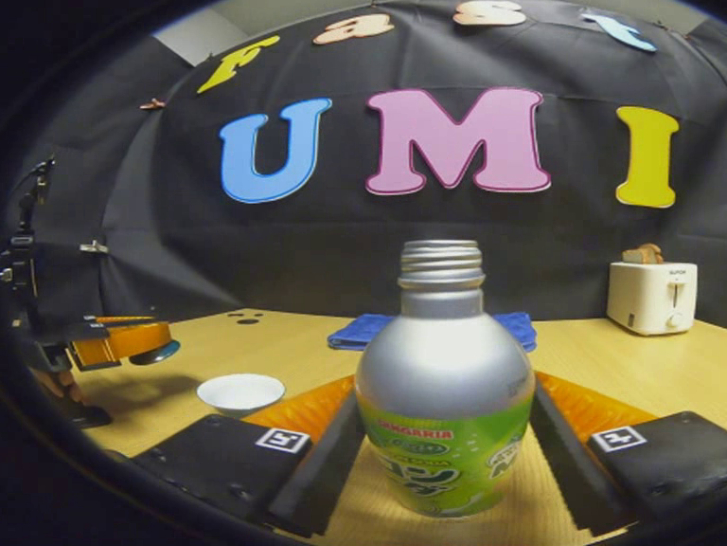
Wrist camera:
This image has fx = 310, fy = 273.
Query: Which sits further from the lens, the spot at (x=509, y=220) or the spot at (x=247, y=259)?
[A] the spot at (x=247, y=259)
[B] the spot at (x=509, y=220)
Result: [A]
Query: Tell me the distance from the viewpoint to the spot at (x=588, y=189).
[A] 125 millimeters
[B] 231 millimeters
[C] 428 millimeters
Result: [C]
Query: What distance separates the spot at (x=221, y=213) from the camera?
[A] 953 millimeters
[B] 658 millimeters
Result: [B]
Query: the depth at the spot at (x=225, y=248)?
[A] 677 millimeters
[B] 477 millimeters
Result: [A]
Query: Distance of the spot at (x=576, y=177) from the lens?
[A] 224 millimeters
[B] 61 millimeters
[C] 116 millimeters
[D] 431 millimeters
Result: [D]
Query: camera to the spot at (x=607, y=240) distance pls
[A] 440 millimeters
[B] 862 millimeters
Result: [A]
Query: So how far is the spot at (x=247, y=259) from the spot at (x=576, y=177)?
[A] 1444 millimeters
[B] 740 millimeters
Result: [B]
